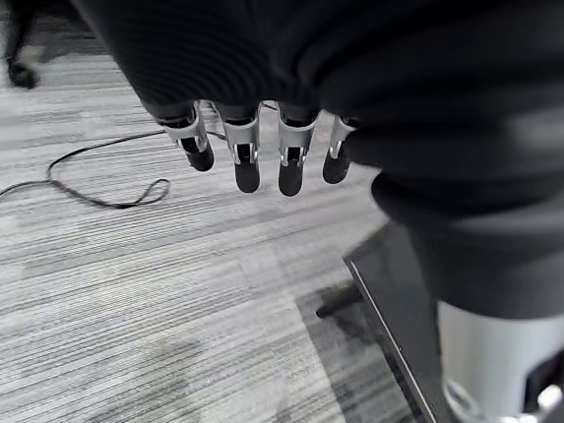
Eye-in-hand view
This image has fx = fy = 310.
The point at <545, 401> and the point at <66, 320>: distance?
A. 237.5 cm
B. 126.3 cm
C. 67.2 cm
C
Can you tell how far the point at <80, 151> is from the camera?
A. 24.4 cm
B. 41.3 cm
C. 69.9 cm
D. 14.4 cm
C
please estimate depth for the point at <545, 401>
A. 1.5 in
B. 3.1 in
B
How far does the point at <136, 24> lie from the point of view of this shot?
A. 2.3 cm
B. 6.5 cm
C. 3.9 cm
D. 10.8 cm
B
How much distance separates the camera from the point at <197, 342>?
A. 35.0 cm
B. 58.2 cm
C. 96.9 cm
B
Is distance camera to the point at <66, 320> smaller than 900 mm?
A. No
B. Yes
B
